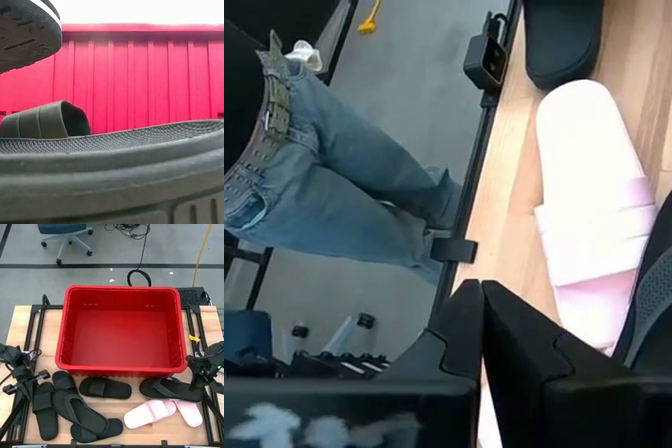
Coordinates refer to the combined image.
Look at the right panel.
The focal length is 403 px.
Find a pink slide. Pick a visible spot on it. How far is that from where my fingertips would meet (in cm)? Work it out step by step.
Where the fingertips would meet: at (478, 295), depth ≈ 10.9 cm
Pink slide: at (586, 198), depth ≈ 33.5 cm
Forward = object depth - fingertip depth = 33.5 - 10.9 = 22.6 cm
Right of the fingertips ≈ 11.2 cm
Down from the fingertips ≈ -4.2 cm
Total distance = sqrt(forward^2 + right^2 + down^2) = sqrt(22.6^2 + 11.2^2 + (-4.2)^2) = 25.6 cm
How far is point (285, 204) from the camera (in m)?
0.72
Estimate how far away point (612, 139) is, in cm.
35.8
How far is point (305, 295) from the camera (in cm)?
187.2
